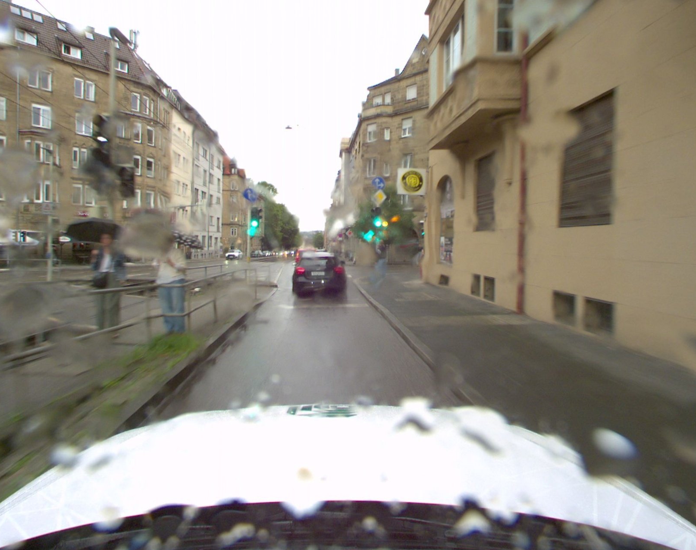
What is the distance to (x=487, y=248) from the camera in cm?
1090

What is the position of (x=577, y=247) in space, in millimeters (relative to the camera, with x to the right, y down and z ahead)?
(3751, -477, 7228)

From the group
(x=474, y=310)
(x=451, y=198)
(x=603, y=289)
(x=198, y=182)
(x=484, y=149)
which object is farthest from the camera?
(x=198, y=182)

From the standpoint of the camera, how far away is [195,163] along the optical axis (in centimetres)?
5893

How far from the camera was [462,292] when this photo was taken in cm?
1267

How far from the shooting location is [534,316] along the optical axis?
28.3ft

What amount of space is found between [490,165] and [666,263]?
6.08m

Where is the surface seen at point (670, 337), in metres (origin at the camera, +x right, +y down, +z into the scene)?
(3.87, 0.73, 5.46)

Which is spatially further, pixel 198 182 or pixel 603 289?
pixel 198 182

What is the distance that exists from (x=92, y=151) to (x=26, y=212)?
36.3 meters

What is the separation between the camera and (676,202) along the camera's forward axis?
527cm

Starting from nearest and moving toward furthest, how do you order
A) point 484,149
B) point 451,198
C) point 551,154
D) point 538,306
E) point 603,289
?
point 603,289, point 551,154, point 538,306, point 484,149, point 451,198

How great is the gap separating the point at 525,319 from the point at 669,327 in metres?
3.01

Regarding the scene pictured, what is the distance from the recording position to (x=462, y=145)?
12196 mm

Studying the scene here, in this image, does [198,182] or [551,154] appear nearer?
[551,154]

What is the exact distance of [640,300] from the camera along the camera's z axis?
5.90m

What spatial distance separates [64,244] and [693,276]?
44367mm

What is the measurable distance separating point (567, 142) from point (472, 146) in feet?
14.4

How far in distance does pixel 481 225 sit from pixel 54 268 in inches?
1405

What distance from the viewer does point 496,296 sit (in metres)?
10.4

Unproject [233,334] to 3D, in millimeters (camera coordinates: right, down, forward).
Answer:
(-2083, 1040, 7479)

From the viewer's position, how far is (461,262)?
12.9 meters

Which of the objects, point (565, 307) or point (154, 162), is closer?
point (565, 307)
